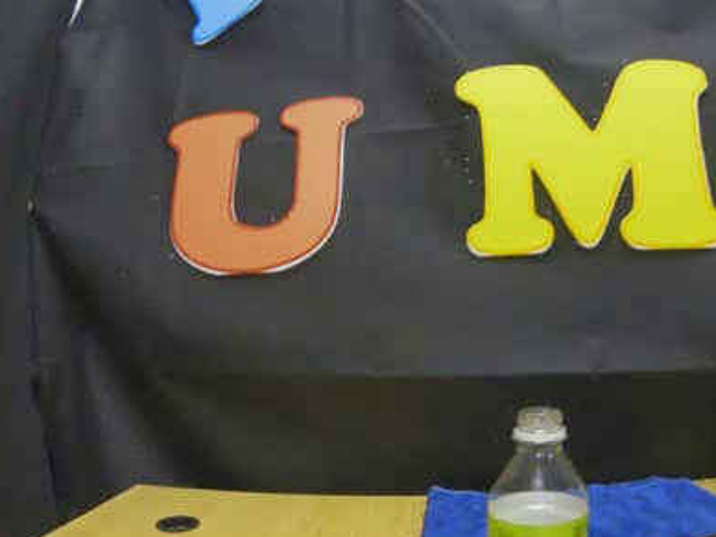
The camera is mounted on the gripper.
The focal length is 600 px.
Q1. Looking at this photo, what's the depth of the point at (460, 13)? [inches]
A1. 29.7 in

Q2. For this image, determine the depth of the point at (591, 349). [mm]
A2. 620 mm

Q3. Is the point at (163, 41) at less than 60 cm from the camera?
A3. No

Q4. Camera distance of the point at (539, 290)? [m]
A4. 0.649 m

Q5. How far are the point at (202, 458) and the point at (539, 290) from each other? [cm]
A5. 50.5 cm

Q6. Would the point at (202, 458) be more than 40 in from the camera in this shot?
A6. No

